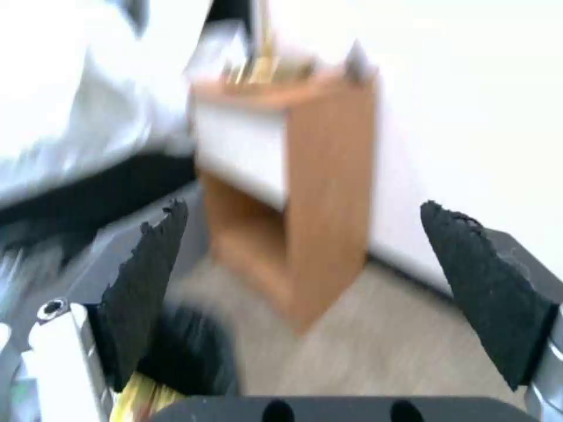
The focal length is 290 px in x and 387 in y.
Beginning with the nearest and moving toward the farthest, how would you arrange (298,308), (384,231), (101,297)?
(101,297) → (298,308) → (384,231)

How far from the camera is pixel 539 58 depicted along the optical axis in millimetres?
508

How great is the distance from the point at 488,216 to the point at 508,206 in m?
0.04

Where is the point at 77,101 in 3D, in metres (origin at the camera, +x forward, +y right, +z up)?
(0.612, -0.442, 0.180)

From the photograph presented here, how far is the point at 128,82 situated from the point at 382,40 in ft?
2.04

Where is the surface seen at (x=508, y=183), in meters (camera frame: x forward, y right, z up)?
(0.591, 0.474, 0.044)

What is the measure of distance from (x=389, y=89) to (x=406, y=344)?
1.535 ft

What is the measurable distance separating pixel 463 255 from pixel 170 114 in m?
0.82

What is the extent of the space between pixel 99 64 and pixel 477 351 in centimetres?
95.2

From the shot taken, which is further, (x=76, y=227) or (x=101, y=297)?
(x=76, y=227)

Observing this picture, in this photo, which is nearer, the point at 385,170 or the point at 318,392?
the point at 318,392

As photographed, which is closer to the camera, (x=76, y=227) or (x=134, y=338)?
(x=134, y=338)

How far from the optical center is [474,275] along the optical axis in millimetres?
92

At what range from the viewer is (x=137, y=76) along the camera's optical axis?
26.94 inches

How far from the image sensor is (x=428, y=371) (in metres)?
0.58

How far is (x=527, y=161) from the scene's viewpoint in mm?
558

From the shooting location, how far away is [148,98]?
72.4cm

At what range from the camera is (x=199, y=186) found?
2.902ft

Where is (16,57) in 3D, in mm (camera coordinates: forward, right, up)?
(552, -514, 224)

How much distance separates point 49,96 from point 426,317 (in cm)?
91.0

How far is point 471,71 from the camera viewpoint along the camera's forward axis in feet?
1.93

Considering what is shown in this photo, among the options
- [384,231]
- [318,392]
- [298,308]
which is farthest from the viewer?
[384,231]

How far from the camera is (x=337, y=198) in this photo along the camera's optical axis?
682 millimetres
